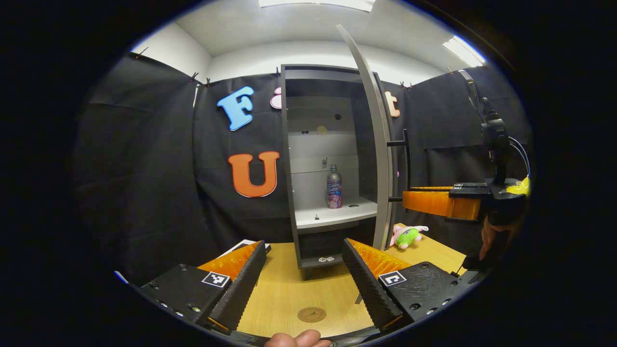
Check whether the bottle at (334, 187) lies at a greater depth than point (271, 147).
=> nope
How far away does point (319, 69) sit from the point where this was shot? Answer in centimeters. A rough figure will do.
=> Its depth is about 43 cm.
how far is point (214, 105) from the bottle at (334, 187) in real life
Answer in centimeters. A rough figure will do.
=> Looks like 97 cm.
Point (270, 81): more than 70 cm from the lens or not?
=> yep
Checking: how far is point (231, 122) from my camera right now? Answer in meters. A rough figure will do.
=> Point (231, 122) sits about 0.84 m away.
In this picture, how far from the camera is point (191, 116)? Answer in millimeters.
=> Around 717 mm.
